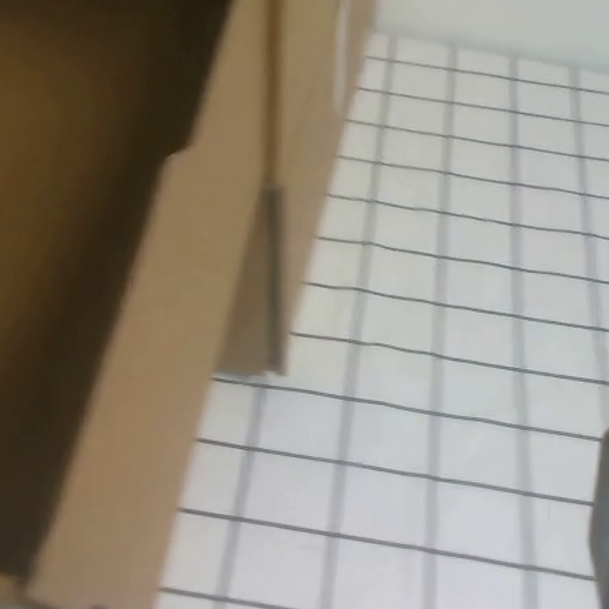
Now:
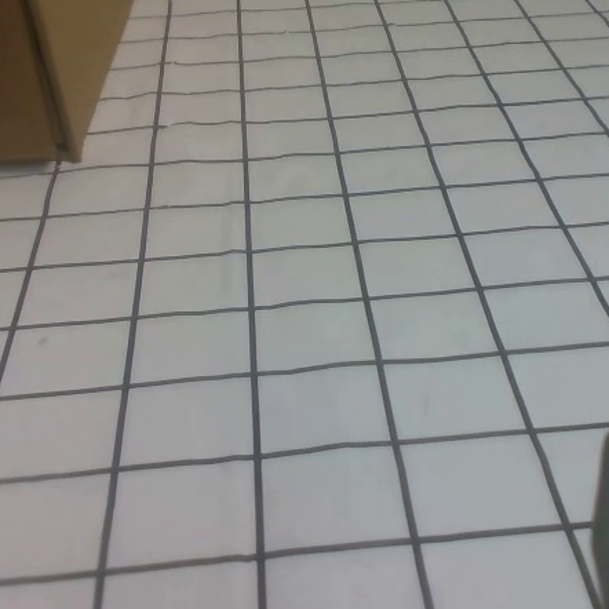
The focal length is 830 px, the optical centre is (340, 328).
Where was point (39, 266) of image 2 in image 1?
[242, 521]
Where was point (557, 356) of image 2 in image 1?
out of view
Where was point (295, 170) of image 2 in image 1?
[478, 440]
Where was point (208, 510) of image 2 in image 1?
out of view
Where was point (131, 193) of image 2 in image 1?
[327, 440]
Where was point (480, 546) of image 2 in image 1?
out of view
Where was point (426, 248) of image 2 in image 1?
[587, 589]
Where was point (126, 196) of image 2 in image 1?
[322, 442]
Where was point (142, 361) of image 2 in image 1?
out of view
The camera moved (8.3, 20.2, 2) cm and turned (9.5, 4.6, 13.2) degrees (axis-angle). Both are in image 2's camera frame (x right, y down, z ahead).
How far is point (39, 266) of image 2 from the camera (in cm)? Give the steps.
In image 1: (242, 521)
Lens distortion: small
Corrected for the turn = (242, 521) rotated by (-9.5, -4.6, -13.2) degrees = (233, 702)
Disparity in y = 702 - 266 = 436 px
Pixels from centre = 702 - 328 = 374 px
Depth = (focal length * move down - pixels from centre * move ahead) / disparity = (830 * 20.2 - 374 * 2) / 436 = (16766 - 748) / 436 = 16018 / 436 = 36.7 cm
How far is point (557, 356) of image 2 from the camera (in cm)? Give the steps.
In image 1: out of view, so can't triangulate
Depth ~ 31.9 cm
